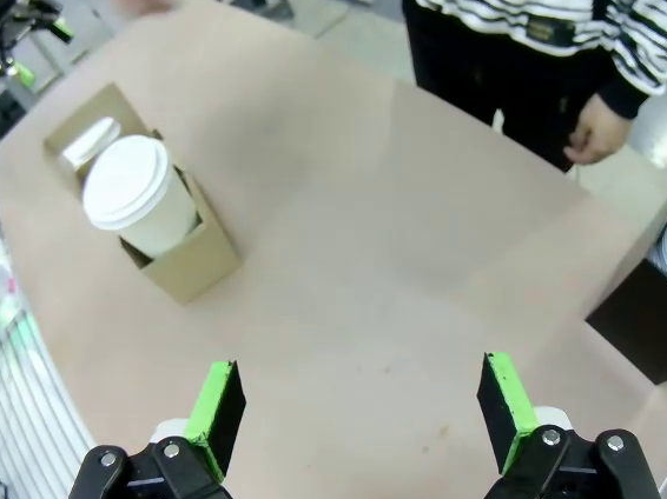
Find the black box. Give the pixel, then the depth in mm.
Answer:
[656, 320], 274 mm

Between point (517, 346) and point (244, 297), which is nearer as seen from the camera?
point (517, 346)

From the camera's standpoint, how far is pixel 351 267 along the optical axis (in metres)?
0.445

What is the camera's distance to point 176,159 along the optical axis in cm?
56.8

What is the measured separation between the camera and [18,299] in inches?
26.89

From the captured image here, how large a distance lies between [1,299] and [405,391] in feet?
2.633

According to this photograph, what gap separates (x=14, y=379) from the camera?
618mm

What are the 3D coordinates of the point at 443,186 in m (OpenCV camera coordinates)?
(0.124, -0.072, 0.471)

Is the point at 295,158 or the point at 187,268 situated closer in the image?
the point at 187,268

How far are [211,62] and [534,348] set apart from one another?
25.40 inches

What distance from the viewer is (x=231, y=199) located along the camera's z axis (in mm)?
515

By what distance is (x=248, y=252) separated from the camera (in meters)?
0.477

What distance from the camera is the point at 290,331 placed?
42.5 centimetres

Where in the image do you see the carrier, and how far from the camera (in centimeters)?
(196, 264), 42.4 centimeters

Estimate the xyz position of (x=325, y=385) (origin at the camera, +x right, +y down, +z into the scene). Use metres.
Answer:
(-0.007, 0.129, 0.393)

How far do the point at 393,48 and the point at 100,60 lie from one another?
1.406 metres

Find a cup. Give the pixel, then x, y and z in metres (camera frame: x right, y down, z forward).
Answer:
(139,199), at (-0.157, -0.041, 0.322)

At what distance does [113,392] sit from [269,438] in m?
0.196

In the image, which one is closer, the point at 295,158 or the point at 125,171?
the point at 125,171

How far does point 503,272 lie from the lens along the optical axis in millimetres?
412
